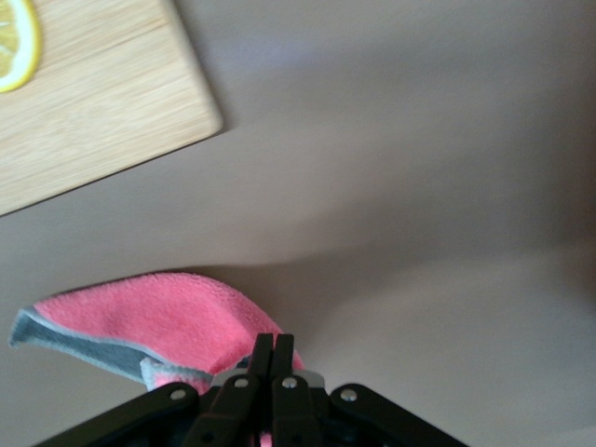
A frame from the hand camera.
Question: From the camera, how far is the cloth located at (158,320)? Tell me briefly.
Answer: The cloth located at (158,320) sits 22.4 cm from the camera.

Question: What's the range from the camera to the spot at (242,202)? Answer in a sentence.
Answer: The estimated depth of the spot at (242,202) from the camera is 21.5 cm.

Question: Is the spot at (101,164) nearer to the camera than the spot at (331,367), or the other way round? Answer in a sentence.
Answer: Looking at the spot at (331,367) and the spot at (101,164), the camera sits closer to the spot at (101,164).

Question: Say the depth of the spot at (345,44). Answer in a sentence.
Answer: The spot at (345,44) appears at a camera distance of 18.0 cm.

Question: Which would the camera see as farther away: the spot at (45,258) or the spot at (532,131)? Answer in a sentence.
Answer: Of the spot at (45,258) and the spot at (532,131), the one with the larger depth is the spot at (45,258).

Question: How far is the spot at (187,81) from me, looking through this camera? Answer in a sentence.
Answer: The distance between the lens and the spot at (187,81) is 17.6 cm.

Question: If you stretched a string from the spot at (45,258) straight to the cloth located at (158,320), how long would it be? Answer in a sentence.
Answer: The distance separating the spot at (45,258) and the cloth located at (158,320) is roughly 8.4 cm.

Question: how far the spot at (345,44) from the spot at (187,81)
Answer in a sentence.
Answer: A string stretched from the spot at (345,44) to the spot at (187,81) would measure 8.1 cm.

